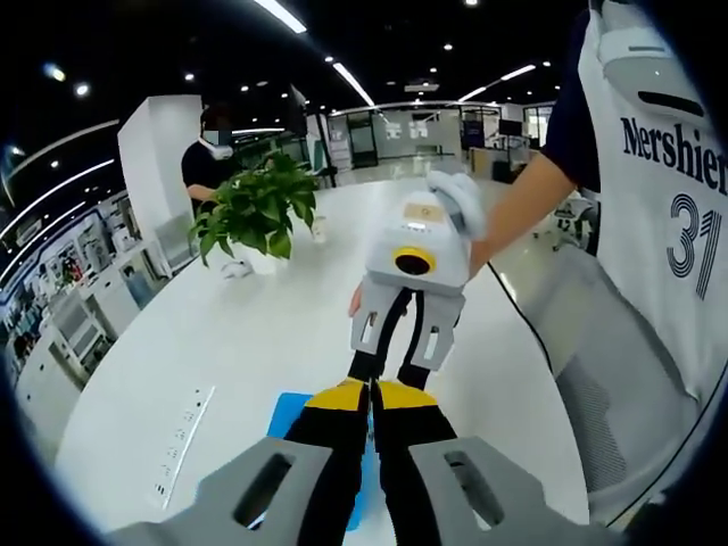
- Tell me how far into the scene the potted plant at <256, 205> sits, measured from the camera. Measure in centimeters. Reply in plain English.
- The potted plant at <256, 205> sits about 50.2 cm away.
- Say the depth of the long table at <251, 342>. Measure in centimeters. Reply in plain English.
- That's 43.6 cm.
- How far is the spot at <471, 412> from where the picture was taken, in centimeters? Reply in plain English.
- Estimated at 26.1 cm.
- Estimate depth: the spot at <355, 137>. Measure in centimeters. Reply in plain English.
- Somewhere near 542.4 cm.
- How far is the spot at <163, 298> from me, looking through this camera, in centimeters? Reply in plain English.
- Approximately 66.2 cm.
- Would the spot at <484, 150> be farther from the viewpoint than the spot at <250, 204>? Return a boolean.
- true
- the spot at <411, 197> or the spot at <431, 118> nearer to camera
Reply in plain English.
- The spot at <411, 197> is nearer the lens.
